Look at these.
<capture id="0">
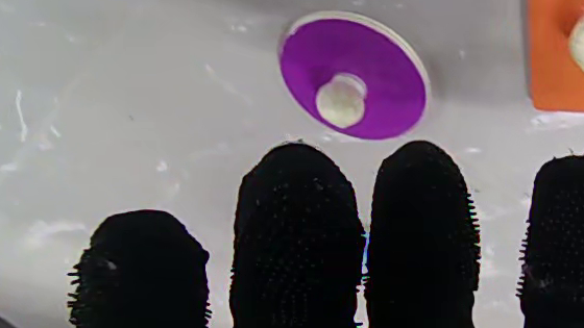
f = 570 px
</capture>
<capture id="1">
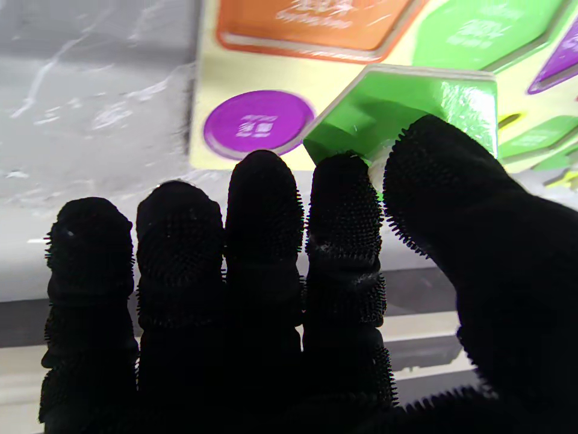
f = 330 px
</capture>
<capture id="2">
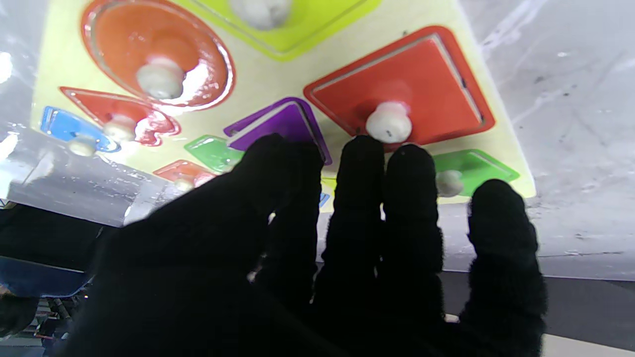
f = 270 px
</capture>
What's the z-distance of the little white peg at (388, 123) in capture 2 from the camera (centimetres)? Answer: 8.9
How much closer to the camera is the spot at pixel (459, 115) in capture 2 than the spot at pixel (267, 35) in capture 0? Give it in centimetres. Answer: 7.5
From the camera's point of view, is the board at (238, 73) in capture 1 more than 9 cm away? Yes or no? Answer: yes
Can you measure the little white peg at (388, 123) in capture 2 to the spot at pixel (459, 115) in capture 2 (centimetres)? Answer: 2.6
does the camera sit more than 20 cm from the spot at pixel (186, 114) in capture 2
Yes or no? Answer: no
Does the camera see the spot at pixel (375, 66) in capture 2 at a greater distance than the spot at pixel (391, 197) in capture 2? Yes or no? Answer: no
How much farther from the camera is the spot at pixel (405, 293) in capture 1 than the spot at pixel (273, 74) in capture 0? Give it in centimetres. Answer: 40.6
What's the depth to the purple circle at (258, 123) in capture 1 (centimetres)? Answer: 14.3
